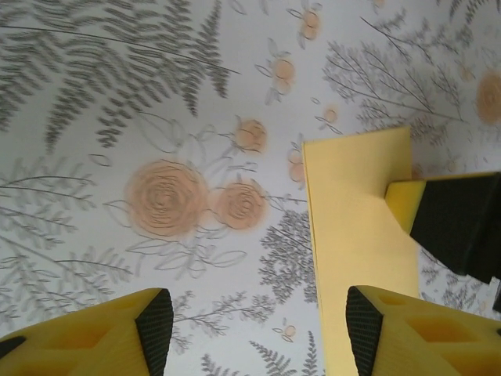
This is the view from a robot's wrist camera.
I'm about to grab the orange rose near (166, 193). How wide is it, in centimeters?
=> 3.9 centimeters
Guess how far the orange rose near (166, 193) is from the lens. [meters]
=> 0.155 meters
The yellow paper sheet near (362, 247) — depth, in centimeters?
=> 21.7 centimeters
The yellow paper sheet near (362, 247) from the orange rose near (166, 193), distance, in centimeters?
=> 14.2 centimeters
